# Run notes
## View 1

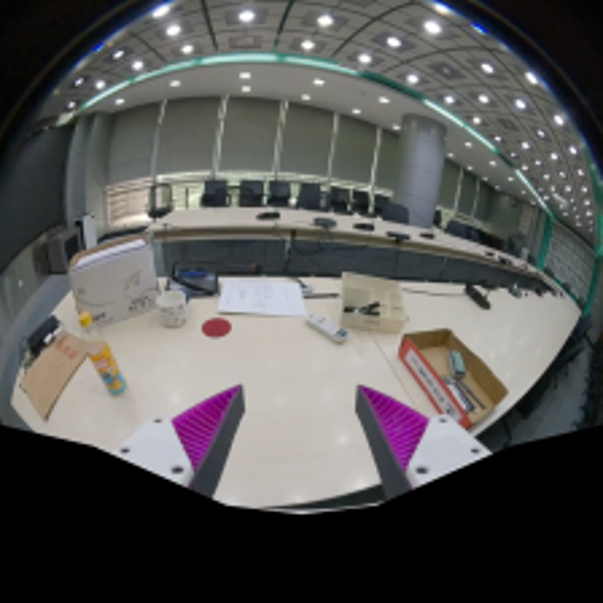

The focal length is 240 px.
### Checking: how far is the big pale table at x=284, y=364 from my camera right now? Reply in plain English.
Relative to the camera, the big pale table at x=284, y=364 sits at a depth of 0.579 m.

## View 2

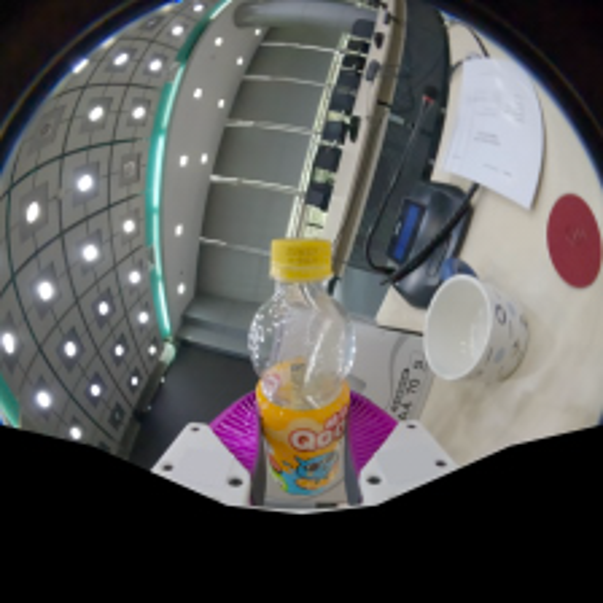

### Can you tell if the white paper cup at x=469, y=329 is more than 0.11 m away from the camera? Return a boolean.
true

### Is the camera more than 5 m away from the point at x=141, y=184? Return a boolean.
false

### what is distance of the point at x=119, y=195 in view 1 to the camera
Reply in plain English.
The estimated depth of the point at x=119, y=195 in view 1 from the camera is 3.588 m.

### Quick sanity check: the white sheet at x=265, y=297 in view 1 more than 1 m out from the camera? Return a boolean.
false

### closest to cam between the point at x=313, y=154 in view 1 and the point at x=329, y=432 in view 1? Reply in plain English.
Depth-wise, of the point at x=313, y=154 in view 1 and the point at x=329, y=432 in view 1, the nearer is the point at x=329, y=432 in view 1.

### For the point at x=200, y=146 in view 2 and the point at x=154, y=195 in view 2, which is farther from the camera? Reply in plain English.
Of the point at x=200, y=146 in view 2 and the point at x=154, y=195 in view 2, the camera is farther from the point at x=200, y=146 in view 2.

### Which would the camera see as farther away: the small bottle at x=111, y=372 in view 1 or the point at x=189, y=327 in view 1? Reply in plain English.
When the small bottle at x=111, y=372 in view 1 and the point at x=189, y=327 in view 1 are compared by camera distance, the farther is the point at x=189, y=327 in view 1.

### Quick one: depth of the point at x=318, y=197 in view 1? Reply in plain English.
The estimated depth of the point at x=318, y=197 in view 1 from the camera is 5.040 m.

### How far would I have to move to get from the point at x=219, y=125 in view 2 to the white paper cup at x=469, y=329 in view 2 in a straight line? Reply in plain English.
The direct distance between the point at x=219, y=125 in view 2 and the white paper cup at x=469, y=329 in view 2 works out to 5.229 m.

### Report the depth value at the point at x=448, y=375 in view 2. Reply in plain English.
The z-distance from the camera to the point at x=448, y=375 in view 2 is 0.167 m.

